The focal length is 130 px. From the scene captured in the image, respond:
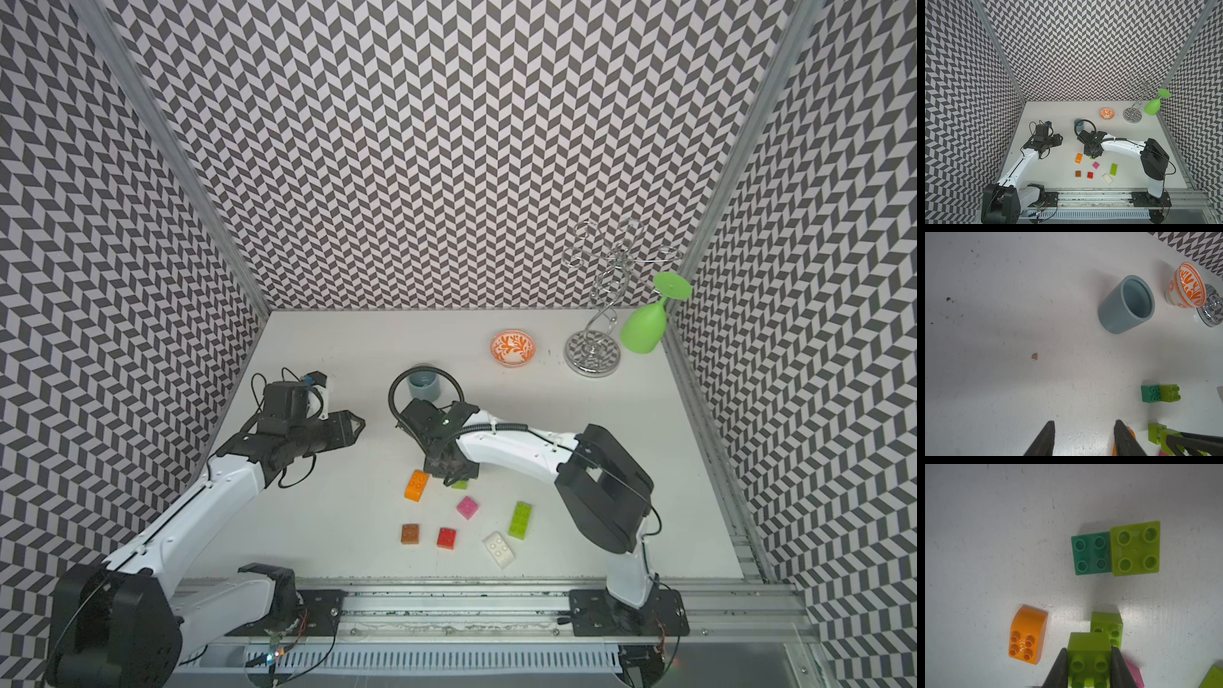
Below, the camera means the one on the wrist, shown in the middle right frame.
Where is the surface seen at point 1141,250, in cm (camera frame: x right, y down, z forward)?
(19.9, -25.8, 37.9)

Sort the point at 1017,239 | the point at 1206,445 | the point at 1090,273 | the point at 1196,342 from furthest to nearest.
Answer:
the point at 1196,342 → the point at 1090,273 → the point at 1017,239 → the point at 1206,445

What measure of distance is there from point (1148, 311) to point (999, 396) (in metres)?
0.274

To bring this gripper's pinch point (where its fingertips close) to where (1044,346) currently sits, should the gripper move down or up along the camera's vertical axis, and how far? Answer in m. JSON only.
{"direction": "up", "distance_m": 0.051}

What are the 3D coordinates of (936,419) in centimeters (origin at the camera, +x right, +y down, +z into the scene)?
(-16.2, 8.3, 14.8)

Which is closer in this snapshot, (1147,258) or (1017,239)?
(1017,239)

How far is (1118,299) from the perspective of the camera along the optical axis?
20.5cm

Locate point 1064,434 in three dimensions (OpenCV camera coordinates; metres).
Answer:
(-0.015, 0.135, 0.191)

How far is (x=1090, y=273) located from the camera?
0.284 m

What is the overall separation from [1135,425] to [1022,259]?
14.30 inches

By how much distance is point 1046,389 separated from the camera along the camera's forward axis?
0.198 m

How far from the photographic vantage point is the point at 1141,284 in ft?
0.740

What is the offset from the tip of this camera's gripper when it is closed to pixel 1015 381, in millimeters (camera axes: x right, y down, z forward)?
(-90, -4, 94)

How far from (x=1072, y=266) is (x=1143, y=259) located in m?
0.242

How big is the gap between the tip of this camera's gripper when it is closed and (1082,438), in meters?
0.141

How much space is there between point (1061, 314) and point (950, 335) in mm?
160

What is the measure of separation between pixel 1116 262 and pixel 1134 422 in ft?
1.149

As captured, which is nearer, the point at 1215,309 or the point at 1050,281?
the point at 1050,281

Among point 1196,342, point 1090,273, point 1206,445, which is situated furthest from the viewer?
point 1196,342

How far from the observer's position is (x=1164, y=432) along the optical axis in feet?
0.698

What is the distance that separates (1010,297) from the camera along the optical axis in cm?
21.2

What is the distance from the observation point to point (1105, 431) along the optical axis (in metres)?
0.215

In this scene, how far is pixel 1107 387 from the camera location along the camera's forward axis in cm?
23.6

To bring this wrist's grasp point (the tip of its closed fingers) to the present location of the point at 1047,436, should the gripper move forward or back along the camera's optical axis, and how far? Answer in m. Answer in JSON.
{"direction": "back", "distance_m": 0.020}

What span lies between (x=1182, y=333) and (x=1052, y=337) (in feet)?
1.272

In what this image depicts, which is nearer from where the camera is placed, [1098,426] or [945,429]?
[945,429]

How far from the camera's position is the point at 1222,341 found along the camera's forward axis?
440 millimetres
